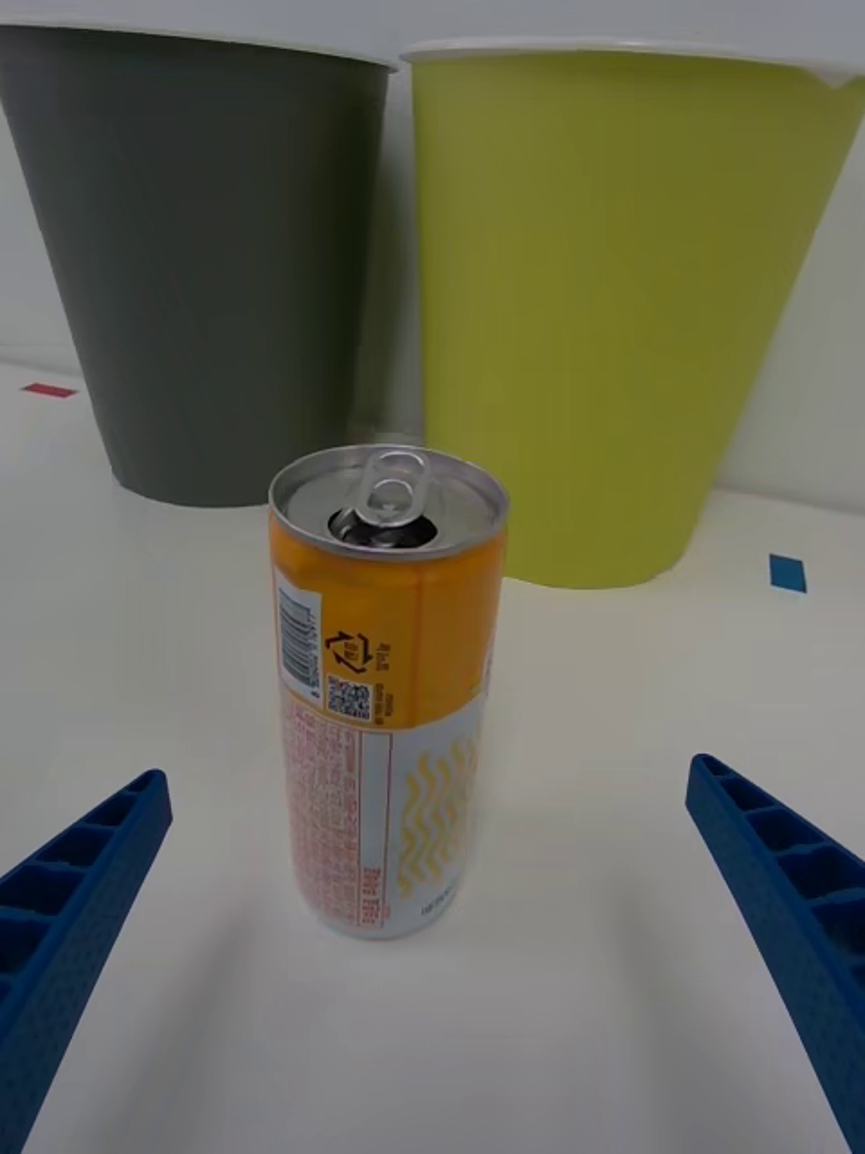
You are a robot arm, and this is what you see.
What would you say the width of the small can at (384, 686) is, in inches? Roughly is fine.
2 in.
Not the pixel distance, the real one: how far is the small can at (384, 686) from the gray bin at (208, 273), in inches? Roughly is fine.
11 in.
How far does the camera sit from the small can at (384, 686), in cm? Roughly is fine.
14 cm.
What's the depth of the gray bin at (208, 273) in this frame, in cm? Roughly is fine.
34 cm.
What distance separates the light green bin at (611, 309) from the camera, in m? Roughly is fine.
0.29 m.
